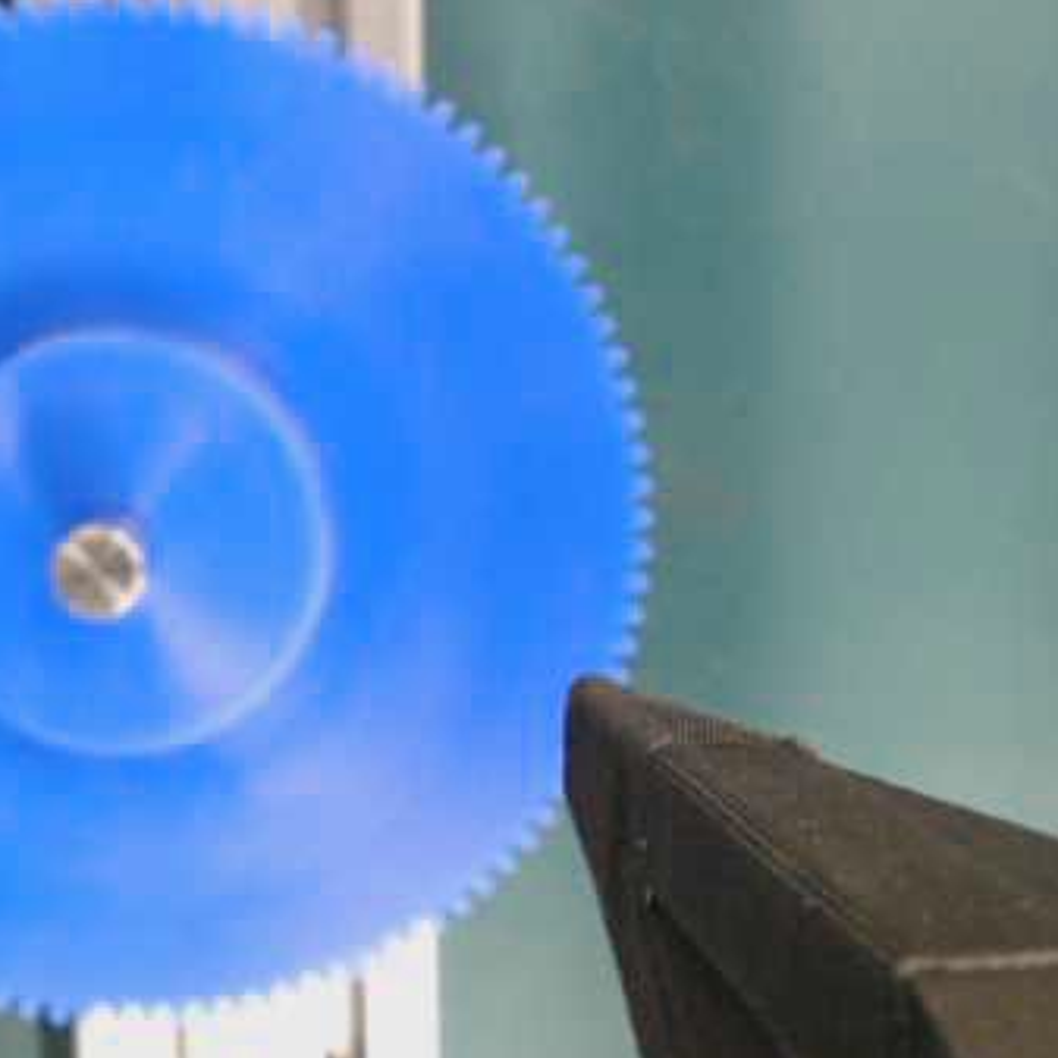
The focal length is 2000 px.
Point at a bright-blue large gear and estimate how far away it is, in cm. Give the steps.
Pixel: (136, 265)
Endpoints: (74, 1), (182, 1003)
Apparent span = √((182 - 74)² + (1003 - 1)²) = 1008 px
Actual span ≈ 14.7 cm
Depth = focal length × actual span / apparent span = 2000 × 14.7 / 1008 = 29.2 cm
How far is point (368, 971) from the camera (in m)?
0.325
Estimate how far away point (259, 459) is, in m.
0.280
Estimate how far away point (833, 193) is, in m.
0.327
